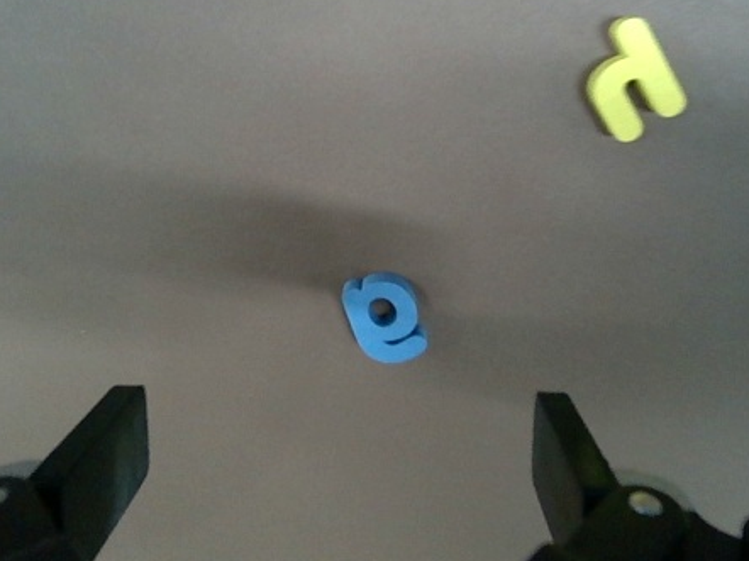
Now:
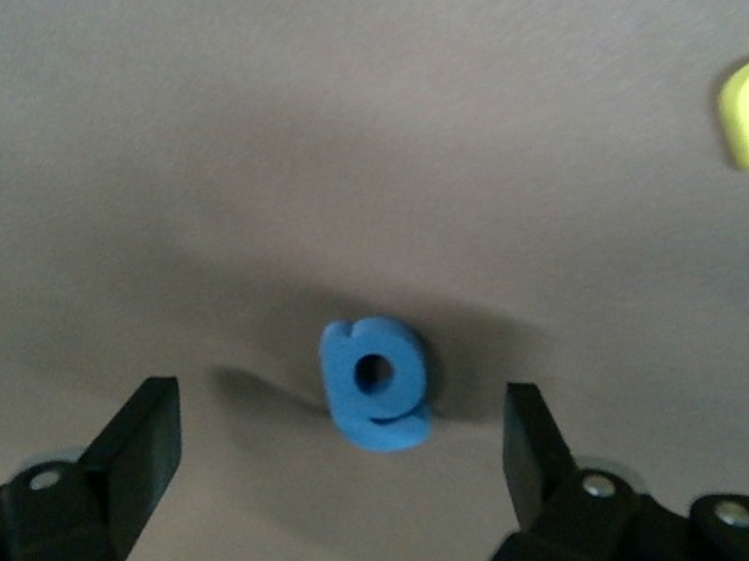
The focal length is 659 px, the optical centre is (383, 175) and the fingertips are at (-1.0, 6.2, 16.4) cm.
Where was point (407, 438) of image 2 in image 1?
[412, 350]
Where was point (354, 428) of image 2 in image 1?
[372, 348]
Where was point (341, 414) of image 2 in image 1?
[362, 340]
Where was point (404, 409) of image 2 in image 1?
[407, 332]
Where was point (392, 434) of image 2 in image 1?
[400, 350]
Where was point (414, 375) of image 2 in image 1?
[410, 308]
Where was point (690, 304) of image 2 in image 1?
[588, 232]
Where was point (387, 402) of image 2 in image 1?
[394, 329]
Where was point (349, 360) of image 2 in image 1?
[363, 304]
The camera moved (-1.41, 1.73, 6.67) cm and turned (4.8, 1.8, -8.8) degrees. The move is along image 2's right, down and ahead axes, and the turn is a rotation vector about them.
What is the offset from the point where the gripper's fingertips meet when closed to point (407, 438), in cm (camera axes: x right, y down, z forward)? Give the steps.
In image 1: (412, 350)
Lens distortion: small
With the camera's turn undone = (412, 350) rotated by (-4.8, -1.8, 8.8) degrees = (360, 411)
Disparity in x = 360 - 407 = -47 px
Pixels from centre = 360 - 383 = -23 px
Depth = (focal length · move right - pixels from centre · move ahead) / disparity = (659 · (-1.41) - (-23) · 6.67) / (-47) = (-929.19 - (-153.41)) / (-47) = -775.78 / (-47) = 16.5 cm
Right of the camera = (x - centre x) · depth / focal length = (407 - 383) · 16.5 / 659 = 0.6 cm
Down from the camera = (y - centre y) · depth / focal length = (438 - 175) · 16.5 / 659 = 6.6 cm
From the fingertips = (right, down, depth) - fingertips = (0.6, 6.6, 16.5) - (-1.0, 6.2, 16.4) = (1.6, 0.4, 0.1) cm
Between the fingers? yes
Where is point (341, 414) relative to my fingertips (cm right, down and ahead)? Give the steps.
In image 1: (362, 340)
Lens distortion: small
With the camera's turn undone = (362, 340) rotated by (-4.8, -1.8, 8.8) degrees = (311, 393)
Disparity in x = 311 - 341 = -30 px
Pixels from centre = 311 - 383 = -72 px
Depth = (focal length · move right - pixels from centre · move ahead) / disparity = (659 · (-1.41) - (-72) · 6.67) / (-30) = (-929.19 - (-480.24)) / (-30) = -448.95 / (-30) = 15.0 cm
Right of the camera = (x - centre x) · depth / focal length = (341 - 383) · 15.0 / 659 = -1.0 cm
Down from the camera = (y - centre y) · depth / focal length = (414 - 175) · 15.0 / 659 = 5.4 cm
From the fingertips = (right, down, depth) - fingertips = (-1.0, 5.4, 15.0) - (-1.0, 6.2, 16.4) = (0.0, -0.8, -1.4) cm
Between the fingers? yes
